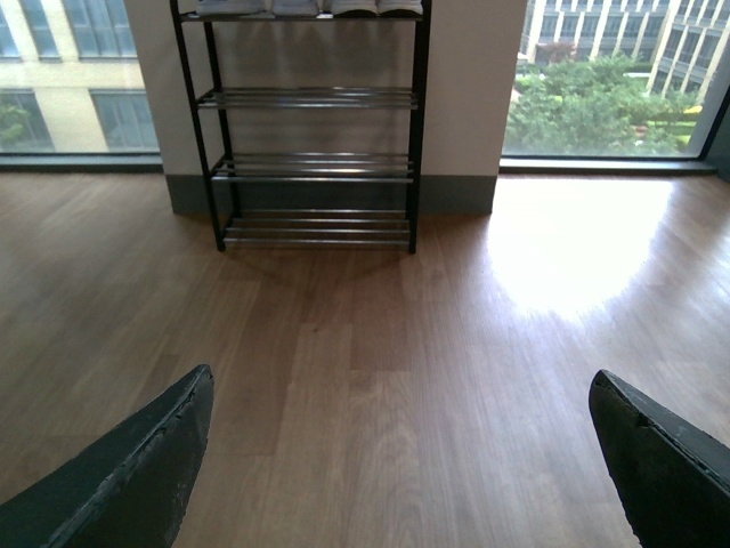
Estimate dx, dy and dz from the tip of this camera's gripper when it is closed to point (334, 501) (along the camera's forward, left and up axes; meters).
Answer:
(0.507, 0.049, -0.276)

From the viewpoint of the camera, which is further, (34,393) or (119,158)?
(119,158)

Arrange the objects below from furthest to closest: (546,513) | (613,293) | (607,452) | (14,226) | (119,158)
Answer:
(119,158)
(14,226)
(613,293)
(546,513)
(607,452)

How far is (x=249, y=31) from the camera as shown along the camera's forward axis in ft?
3.484

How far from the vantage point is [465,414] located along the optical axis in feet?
2.370

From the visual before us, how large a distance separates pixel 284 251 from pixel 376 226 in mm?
274

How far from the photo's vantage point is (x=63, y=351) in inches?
33.26

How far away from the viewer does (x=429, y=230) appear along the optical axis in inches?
49.64

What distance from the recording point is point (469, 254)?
1150 millimetres

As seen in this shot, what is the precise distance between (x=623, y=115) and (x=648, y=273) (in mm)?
733

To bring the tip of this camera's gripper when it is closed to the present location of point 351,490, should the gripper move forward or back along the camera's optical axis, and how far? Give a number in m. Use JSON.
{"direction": "forward", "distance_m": 0.520}

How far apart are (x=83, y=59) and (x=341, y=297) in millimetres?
1187

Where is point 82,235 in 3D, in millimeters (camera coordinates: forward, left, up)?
(1235, 775, 120)

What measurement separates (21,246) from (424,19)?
3.776 ft

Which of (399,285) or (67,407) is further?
(399,285)

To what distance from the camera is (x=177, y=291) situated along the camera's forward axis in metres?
1.008

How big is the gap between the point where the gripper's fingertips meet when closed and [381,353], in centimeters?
74.9

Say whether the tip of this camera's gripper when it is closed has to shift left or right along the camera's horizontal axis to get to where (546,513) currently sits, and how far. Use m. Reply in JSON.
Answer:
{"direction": "right", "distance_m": 0.230}

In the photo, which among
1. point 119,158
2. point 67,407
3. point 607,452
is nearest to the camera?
point 607,452

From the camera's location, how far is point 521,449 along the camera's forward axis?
2.200 feet

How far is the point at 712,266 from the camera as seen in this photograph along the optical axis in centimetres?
109.4

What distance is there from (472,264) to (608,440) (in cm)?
104.0

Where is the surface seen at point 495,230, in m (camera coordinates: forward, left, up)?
(1.259, -0.361, 0.137)

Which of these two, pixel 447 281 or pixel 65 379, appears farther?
pixel 447 281

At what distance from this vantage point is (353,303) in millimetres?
974

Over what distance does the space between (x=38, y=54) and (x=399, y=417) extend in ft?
5.179

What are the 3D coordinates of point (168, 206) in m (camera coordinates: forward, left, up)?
(1.397, 0.609, 0.227)
